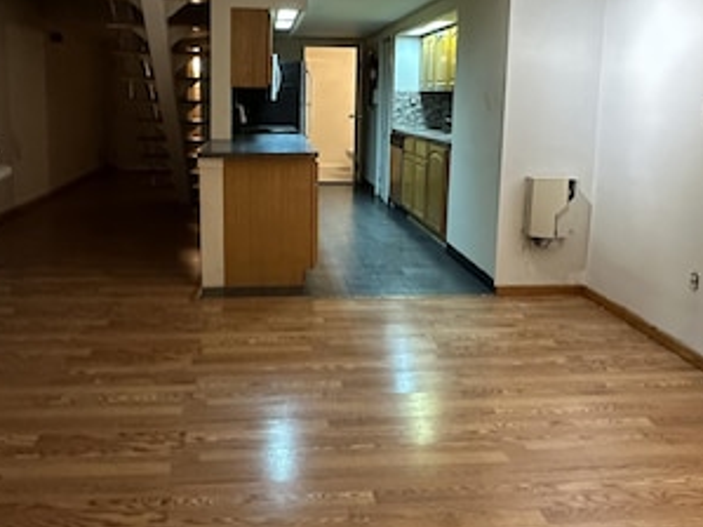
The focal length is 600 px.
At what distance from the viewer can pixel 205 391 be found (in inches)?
114

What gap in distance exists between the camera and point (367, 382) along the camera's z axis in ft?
10.0

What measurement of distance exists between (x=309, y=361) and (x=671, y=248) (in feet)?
7.10

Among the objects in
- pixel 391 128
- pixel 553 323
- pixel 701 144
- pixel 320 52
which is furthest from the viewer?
pixel 320 52

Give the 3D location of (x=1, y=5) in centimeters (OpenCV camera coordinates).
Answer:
(-357, -262, 545)

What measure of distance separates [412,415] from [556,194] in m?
2.15

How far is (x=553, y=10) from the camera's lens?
3.94 m

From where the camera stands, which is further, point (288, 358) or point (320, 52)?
point (320, 52)

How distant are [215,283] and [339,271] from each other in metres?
1.05

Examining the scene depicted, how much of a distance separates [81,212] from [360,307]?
4.09m

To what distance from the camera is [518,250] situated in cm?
437

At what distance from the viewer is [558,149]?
4216mm

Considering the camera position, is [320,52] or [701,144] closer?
[701,144]

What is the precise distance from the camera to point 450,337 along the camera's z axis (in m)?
3.65

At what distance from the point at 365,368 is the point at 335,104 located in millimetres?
7142

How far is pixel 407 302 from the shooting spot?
421cm

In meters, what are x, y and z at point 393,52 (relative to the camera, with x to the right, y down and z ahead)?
(0.51, -2.64, 7.09)

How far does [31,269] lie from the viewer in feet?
14.9

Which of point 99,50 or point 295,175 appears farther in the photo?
point 99,50

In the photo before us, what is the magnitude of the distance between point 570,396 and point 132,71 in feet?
26.7

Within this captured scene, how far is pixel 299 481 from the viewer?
7.55 feet

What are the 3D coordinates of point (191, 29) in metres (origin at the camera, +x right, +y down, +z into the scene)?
(-1.57, -2.29, 5.40)

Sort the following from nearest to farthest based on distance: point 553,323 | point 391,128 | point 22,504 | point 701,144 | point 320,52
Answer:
point 22,504, point 701,144, point 553,323, point 391,128, point 320,52
